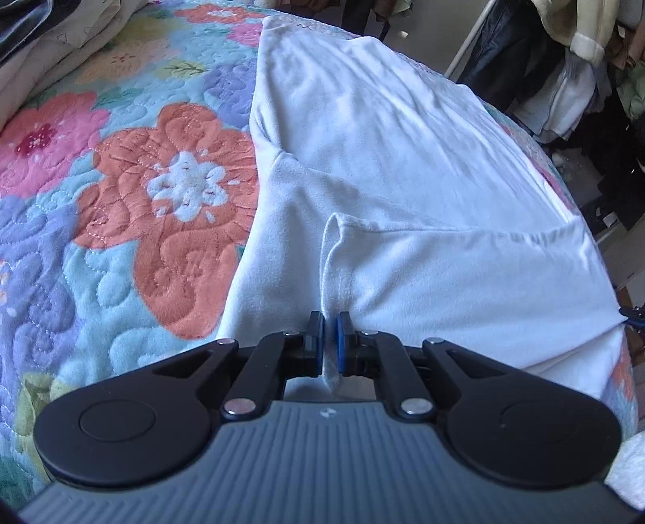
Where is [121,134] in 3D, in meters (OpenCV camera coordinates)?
(-0.165, -0.093, 0.188)

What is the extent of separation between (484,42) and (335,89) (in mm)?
822

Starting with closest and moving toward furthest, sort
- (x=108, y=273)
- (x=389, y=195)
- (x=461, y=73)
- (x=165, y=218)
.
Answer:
(x=108, y=273) < (x=165, y=218) < (x=389, y=195) < (x=461, y=73)

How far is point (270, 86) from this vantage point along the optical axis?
0.268 meters

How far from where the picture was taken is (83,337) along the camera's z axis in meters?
0.111

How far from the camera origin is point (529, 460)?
0.037 meters

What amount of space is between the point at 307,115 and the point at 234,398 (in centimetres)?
26.5

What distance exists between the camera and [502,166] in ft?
1.245

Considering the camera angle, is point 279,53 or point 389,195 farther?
point 279,53

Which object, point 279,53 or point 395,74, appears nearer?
point 279,53

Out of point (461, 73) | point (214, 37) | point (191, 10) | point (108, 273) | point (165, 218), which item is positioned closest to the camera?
point (108, 273)

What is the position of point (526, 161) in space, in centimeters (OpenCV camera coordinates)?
(35.3, -15.5, 43.1)

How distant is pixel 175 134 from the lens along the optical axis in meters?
0.205

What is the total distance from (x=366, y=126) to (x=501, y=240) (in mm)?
175

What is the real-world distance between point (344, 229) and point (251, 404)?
0.133m

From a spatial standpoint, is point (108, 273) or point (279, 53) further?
point (279, 53)

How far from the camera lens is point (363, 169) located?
0.822 feet

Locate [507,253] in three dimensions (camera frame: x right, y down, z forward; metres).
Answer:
(0.162, 0.003, 0.235)

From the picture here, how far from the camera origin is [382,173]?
0.258 m

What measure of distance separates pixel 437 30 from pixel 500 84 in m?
0.400

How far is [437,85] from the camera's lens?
51.3cm

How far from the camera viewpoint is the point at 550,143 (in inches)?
40.51

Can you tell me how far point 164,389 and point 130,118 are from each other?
0.238 metres
